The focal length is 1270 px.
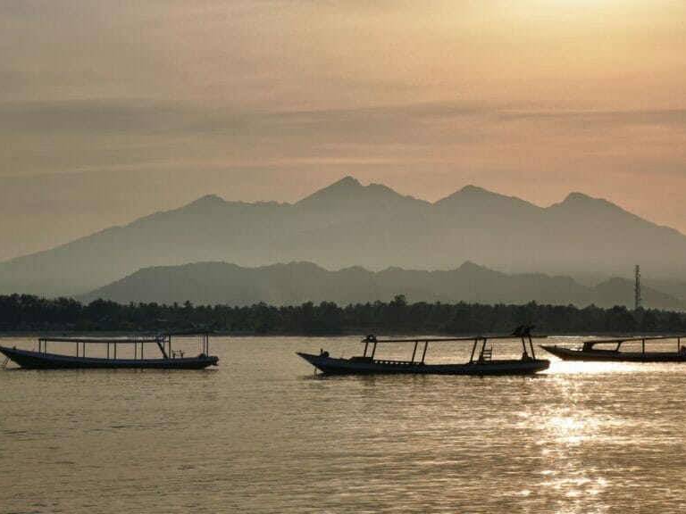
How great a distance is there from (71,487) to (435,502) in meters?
20.4

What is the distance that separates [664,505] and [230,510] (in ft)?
72.0

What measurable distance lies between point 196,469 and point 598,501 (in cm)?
2476

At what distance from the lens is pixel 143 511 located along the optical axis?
6307 centimetres

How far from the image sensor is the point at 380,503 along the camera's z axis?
64.3 metres

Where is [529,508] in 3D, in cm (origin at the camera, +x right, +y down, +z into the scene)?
(931, 1258, 6352)

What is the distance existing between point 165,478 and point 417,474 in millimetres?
14648

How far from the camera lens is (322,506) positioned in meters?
63.9

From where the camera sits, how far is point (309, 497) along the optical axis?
2618 inches

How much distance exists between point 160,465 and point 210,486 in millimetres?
9387

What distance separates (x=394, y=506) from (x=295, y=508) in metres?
4.97

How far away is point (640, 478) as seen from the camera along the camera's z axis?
73662mm

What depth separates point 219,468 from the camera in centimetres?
7723

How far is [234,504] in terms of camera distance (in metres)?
64.7

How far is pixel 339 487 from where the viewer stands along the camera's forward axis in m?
69.4

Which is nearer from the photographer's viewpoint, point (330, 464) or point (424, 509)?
point (424, 509)

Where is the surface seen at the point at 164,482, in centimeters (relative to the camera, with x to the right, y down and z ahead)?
(-1012, 1281, 7210)

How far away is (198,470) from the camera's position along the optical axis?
7648cm

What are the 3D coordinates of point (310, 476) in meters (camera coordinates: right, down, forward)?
(-1.90, 12.76, 73.87)

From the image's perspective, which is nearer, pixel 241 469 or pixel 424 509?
pixel 424 509
